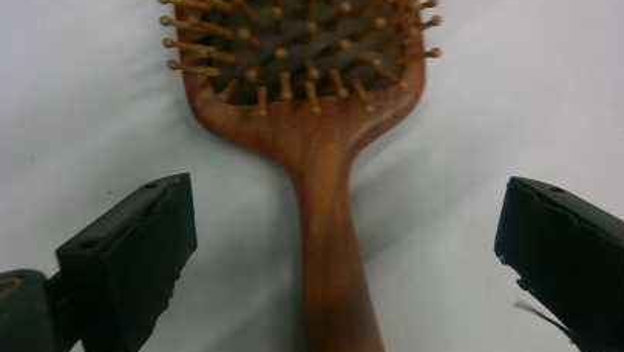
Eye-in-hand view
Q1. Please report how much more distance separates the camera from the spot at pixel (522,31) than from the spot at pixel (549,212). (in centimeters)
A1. The spot at pixel (522,31) is more remote from the camera than the spot at pixel (549,212) by 6.0cm.

